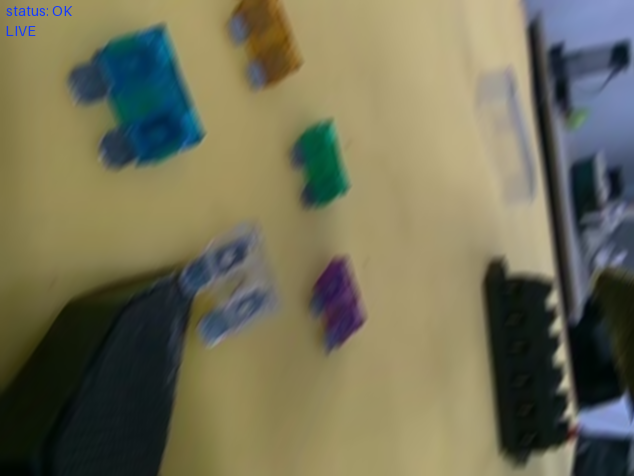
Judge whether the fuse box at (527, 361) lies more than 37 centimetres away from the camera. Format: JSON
{"estimate": false}
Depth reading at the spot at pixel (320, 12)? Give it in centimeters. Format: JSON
{"estimate_cm": 16.1}
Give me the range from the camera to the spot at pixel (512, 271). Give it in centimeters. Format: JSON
{"estimate_cm": 38.8}
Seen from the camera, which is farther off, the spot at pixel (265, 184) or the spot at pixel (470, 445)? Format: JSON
{"estimate": "spot at pixel (470, 445)"}
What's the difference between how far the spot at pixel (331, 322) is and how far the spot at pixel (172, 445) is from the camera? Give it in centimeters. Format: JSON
{"estimate_cm": 5.0}
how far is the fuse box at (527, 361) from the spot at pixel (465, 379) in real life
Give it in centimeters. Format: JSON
{"estimate_cm": 6.3}
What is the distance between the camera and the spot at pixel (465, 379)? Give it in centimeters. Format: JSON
{"estimate_cm": 24.6}
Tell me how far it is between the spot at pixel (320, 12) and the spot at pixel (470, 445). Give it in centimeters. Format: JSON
{"estimate_cm": 17.8}
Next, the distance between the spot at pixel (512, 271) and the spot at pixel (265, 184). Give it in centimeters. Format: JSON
{"estimate_cm": 30.0}
